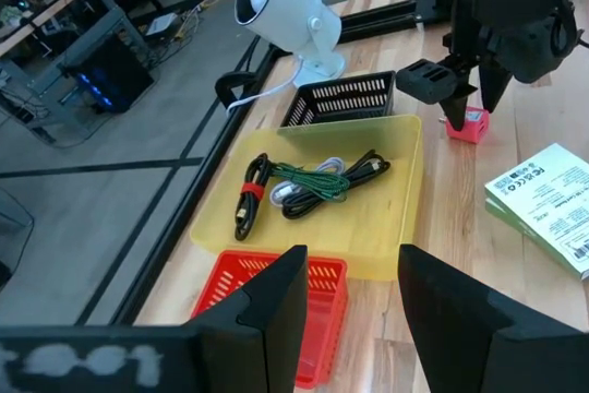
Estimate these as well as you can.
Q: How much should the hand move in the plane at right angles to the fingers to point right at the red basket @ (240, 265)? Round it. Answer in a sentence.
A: The in-plane displacement between the gripper axis and the red basket amounts to 0.10 m to the left and 0.15 m down.
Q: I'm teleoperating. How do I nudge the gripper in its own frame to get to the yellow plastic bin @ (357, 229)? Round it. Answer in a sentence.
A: The fingertips will meet the yellow plastic bin @ (357, 229) after a gripper-frame move of 0.03 m to the right, 0.12 m down and 0.28 m forward.
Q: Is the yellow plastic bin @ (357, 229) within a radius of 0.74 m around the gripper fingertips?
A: Yes
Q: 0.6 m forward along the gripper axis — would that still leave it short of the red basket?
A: No
